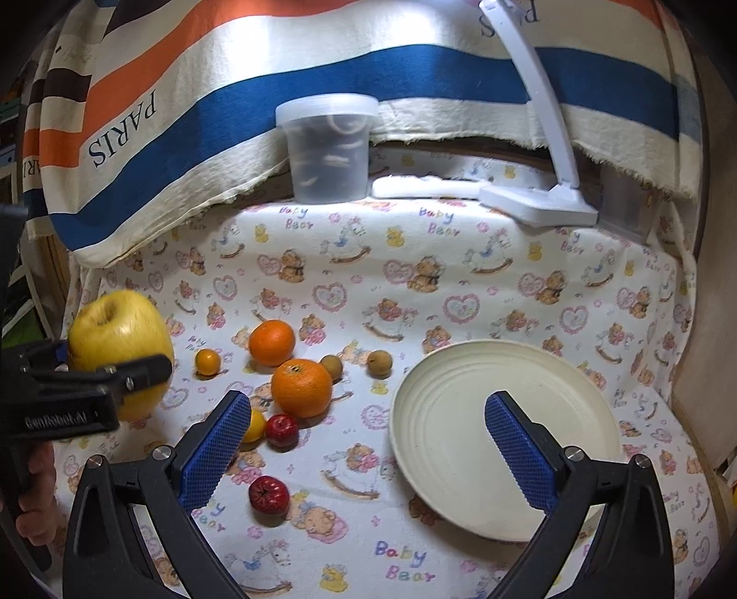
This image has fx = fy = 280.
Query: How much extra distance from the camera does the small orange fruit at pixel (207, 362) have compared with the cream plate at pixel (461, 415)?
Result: Roughly 3.5 centimeters.
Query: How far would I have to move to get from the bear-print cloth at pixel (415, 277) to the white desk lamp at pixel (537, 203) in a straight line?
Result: Roughly 13.3 centimeters.
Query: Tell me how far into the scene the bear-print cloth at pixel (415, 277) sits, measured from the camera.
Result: Roughly 26.1 centimeters.
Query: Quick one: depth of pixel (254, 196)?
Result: Roughly 29.1 centimeters.
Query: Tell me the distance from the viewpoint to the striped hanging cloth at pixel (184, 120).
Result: Roughly 18.5 centimeters.
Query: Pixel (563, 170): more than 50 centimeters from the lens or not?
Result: No.
